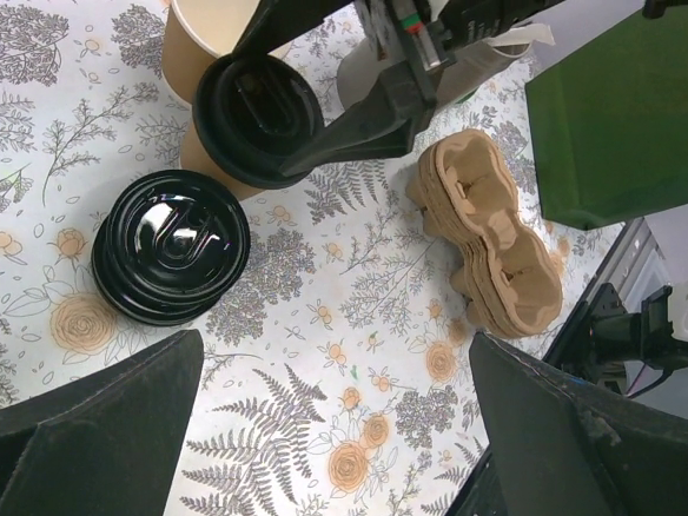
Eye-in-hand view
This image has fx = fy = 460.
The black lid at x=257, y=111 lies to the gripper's left.
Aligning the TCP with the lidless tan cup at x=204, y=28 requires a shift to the left.
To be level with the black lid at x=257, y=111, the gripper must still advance 181 millimeters.
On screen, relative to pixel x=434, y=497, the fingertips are higher.
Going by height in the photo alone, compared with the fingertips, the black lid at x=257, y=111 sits higher.
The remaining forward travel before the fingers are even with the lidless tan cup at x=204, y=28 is 237 millimeters.
